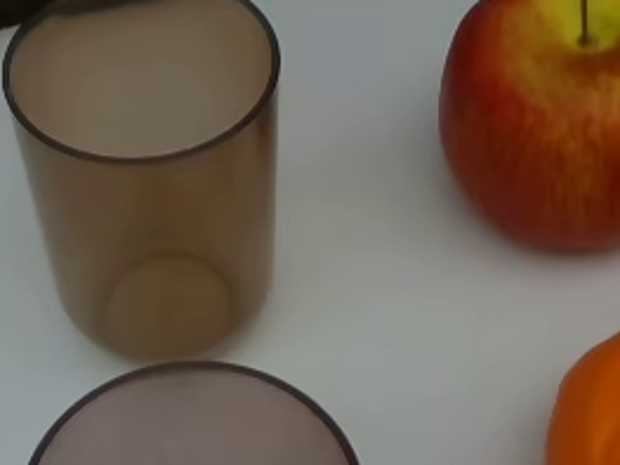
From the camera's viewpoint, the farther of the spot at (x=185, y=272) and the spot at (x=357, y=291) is the spot at (x=357, y=291).
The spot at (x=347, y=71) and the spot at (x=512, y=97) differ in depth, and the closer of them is the spot at (x=512, y=97).
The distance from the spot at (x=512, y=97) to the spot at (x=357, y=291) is 7.9 centimetres.
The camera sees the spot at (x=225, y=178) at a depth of 37.2 centimetres.
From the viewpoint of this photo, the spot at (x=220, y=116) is 40.4 centimetres away.
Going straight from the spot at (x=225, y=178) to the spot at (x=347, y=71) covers 16.1 centimetres.
